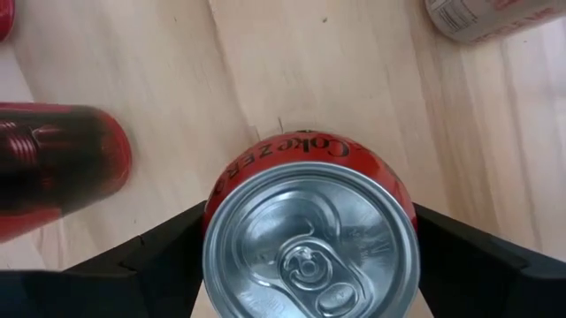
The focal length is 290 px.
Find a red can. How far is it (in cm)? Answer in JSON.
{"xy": [309, 238], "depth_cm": 8.1}
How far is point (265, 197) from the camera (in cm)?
8.0
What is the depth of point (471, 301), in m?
0.070
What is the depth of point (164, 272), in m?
0.070
